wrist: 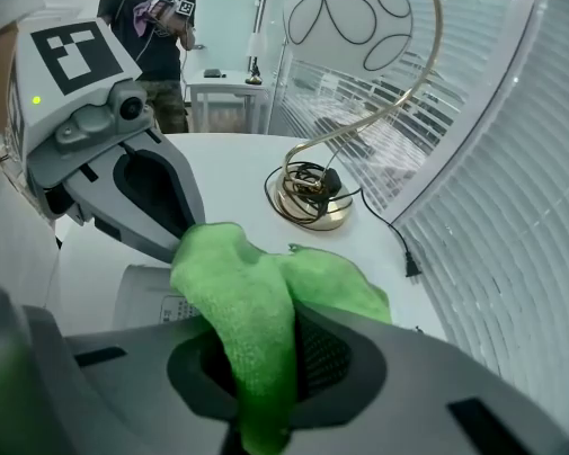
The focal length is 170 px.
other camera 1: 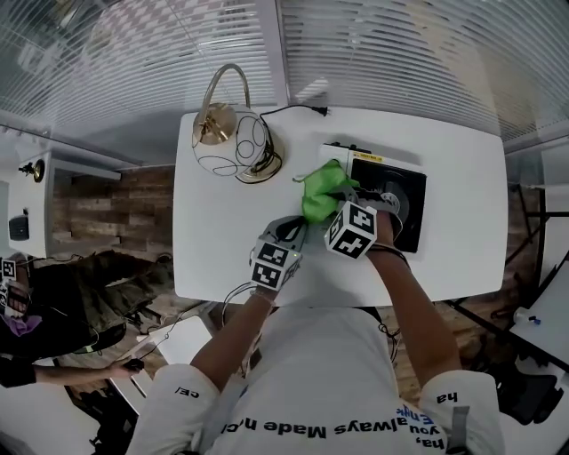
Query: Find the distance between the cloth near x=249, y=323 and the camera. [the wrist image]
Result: 76 millimetres
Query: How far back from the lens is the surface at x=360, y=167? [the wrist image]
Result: 416 millimetres
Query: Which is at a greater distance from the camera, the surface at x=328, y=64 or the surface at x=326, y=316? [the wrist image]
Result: The surface at x=328, y=64
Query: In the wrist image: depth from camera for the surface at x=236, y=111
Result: 2310 millimetres
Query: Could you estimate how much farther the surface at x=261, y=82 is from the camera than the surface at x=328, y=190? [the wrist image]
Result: 789 millimetres
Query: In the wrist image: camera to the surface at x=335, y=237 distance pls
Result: 284 millimetres
